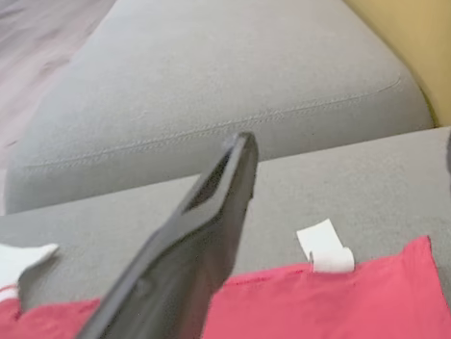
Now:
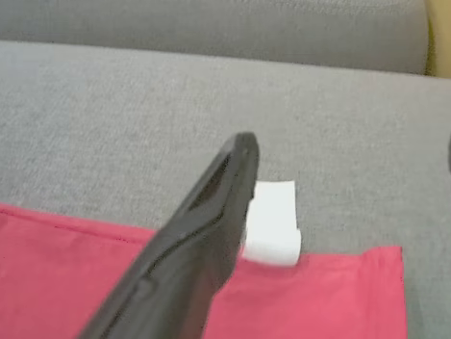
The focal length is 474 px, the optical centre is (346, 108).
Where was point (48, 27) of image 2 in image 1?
[122, 184]
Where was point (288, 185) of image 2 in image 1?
[326, 222]
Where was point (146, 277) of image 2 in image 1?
on the gripper
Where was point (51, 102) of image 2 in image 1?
[144, 219]
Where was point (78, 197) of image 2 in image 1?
hidden
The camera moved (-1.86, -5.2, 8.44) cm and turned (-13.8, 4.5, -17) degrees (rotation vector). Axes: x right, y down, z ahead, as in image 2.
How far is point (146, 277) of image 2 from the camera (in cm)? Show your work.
Match in image 1: it moves with the camera, so can't triangulate
Estimated depth ≈ 7.2 cm
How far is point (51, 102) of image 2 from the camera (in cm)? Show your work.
Match in image 1: (144, 219)
Lens distortion: small
Without the rotation = (144, 219) rotated by (13.8, -4.5, 17) degrees = (94, 36)
Disparity in y = 36 − 102 = -66 px
Pixels from centre = 36 − 108 = -72 px
Depth = (focal length × move down − pixels from centre × move ahead) ÷ disparity = (474 × (-5.2) − (-72) × 8.44) ÷ (-66) = (-2464.8 − (-607.68)) ÷ (-66) = -1857.12 ÷ (-66) = 28.1 cm
